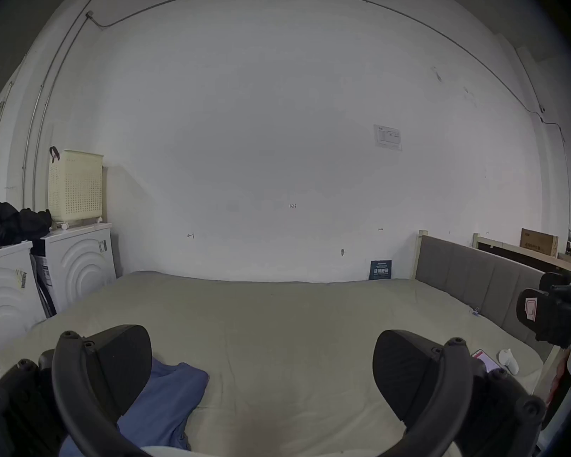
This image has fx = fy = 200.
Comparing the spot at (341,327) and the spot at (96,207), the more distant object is the spot at (96,207).
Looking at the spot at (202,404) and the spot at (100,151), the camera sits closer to the spot at (202,404).
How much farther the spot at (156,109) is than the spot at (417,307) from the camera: 22.6 centimetres.
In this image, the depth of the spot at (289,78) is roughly 109.8 centimetres.
